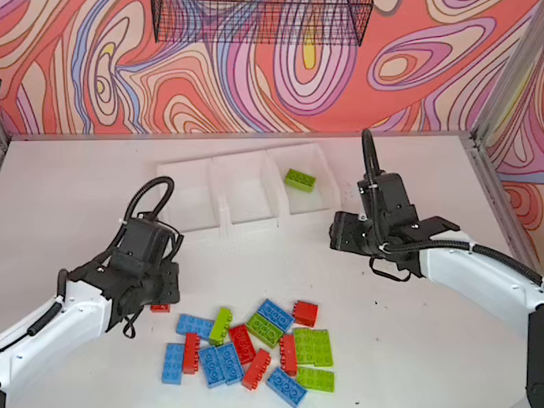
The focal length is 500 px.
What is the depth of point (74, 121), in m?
1.248
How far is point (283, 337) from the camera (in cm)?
88.9
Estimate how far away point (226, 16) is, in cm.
105.2
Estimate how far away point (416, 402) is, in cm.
83.5
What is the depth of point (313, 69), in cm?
115.1
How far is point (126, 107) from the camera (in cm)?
121.7
